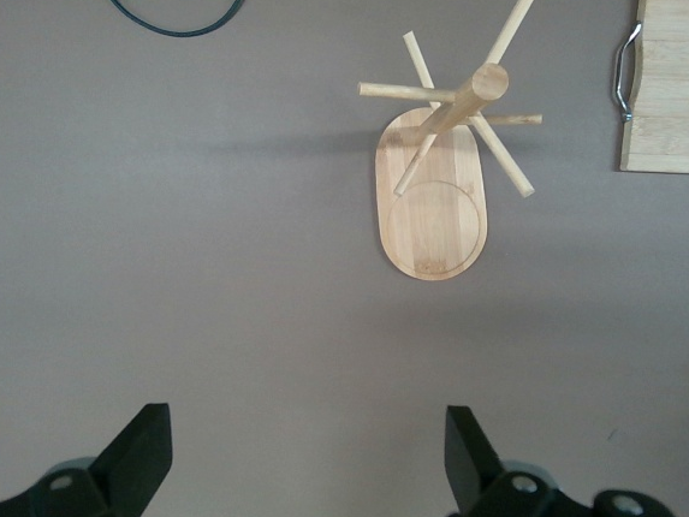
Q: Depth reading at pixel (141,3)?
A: 22.6 inches
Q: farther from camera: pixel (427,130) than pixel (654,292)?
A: no
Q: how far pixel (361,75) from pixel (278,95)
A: 4.2 inches
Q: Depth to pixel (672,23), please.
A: 22.0 inches
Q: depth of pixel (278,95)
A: 23.1 inches
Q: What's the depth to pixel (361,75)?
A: 23.0 inches
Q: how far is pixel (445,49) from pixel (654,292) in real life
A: 16.5 inches
